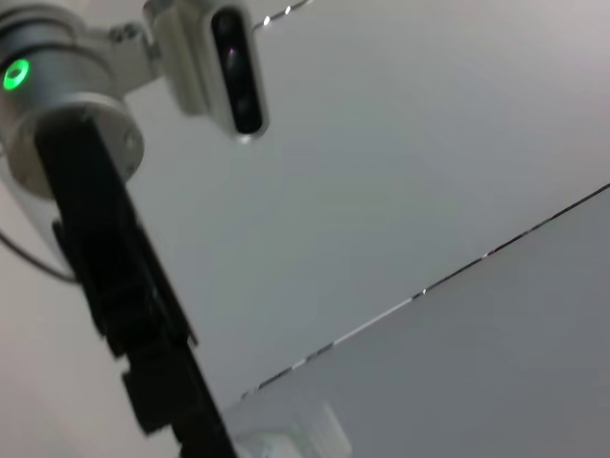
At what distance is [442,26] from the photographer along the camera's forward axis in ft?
2.568

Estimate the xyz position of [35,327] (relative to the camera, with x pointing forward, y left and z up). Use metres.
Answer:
(0.558, 0.221, -0.081)

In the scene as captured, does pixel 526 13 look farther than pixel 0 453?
Yes

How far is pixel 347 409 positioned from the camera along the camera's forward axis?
2.444 feet

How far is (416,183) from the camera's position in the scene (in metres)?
0.827

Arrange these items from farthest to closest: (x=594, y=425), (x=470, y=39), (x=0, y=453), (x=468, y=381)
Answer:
1. (x=470, y=39)
2. (x=468, y=381)
3. (x=594, y=425)
4. (x=0, y=453)

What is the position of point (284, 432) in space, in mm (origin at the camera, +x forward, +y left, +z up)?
(365, 11, -111)

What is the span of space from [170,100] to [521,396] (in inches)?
18.83

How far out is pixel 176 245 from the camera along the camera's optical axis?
2.551 ft

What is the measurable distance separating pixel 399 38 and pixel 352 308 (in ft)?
1.108

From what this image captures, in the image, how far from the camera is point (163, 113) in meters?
0.733

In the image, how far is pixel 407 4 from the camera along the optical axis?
0.766 metres

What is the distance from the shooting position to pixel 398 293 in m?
0.863

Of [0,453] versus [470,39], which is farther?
[470,39]

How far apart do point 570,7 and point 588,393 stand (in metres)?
0.475

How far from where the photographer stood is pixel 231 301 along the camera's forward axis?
813 millimetres

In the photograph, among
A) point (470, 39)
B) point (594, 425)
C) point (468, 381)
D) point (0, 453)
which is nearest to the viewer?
point (0, 453)

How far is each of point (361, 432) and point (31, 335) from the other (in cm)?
34.8

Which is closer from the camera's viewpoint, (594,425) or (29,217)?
(594,425)

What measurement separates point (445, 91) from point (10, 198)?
50.3cm

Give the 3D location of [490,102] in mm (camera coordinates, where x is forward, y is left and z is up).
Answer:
(822, -230, 158)

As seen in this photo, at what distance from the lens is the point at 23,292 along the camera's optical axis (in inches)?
22.77

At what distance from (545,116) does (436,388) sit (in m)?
0.382
